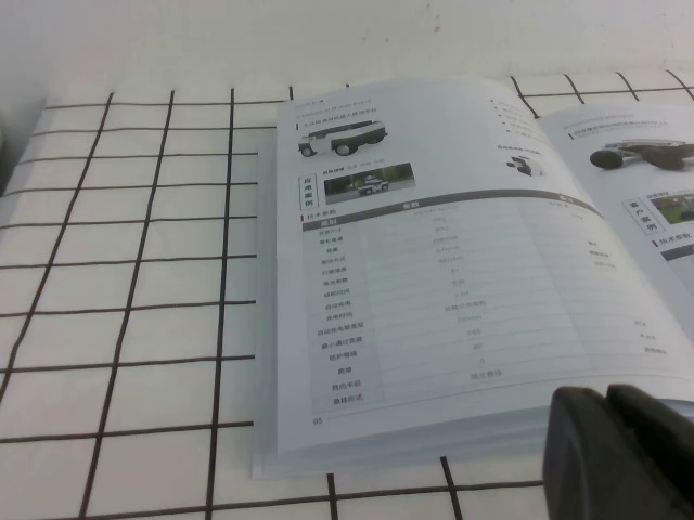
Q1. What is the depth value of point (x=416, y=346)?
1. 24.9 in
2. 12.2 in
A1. 2.

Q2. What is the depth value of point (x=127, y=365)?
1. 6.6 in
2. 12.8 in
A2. 2.

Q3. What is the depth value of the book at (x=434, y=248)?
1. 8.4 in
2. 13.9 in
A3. 2.

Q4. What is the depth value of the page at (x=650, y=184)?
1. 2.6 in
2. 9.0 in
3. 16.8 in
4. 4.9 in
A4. 3.

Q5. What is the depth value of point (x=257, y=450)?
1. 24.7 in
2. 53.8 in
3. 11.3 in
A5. 3.

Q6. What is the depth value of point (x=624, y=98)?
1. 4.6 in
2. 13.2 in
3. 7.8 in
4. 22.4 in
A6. 4.

